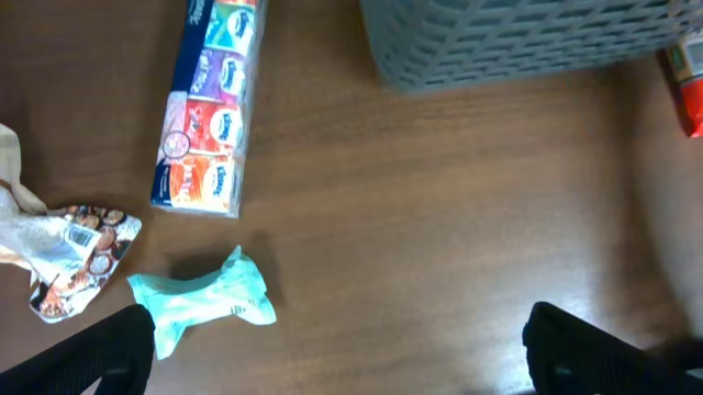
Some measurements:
Which lies at the greater depth: the spot at (495, 45) or the spot at (385, 224)?
The spot at (385, 224).
At what distance from the camera does the spot at (538, 286) appear? (Unit: centimetres)
39.9 cm.
Say the depth of the spot at (639, 278). (Unit: centimetres)
41.1 cm.
Where along the depth axis is the spot at (365, 330), counting from the camera? (Unit: centimetres)
37.5 cm.
what's the real distance the spot at (385, 224) to the spot at (639, 278)
(Unit: centimetres)
30.6 cm.
How far does the camera sit from the spot at (310, 134)? (Unit: centimetres)
40.5 cm.
What is the depth value of the spot at (75, 277)? (Unit: centimetres)
32.2 cm.
